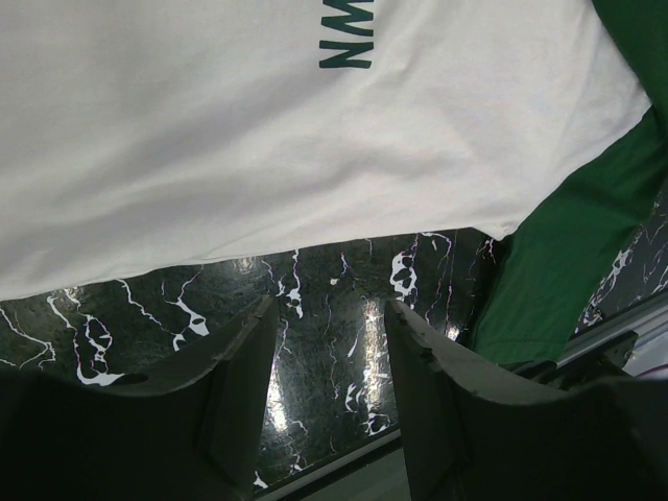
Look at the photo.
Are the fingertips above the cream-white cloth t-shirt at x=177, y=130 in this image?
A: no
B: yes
A
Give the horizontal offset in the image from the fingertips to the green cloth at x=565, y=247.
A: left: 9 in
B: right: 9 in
B
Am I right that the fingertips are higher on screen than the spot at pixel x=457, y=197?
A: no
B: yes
A
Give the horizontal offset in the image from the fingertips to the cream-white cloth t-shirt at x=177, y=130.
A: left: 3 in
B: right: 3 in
A
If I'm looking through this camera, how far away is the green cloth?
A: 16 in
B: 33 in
A
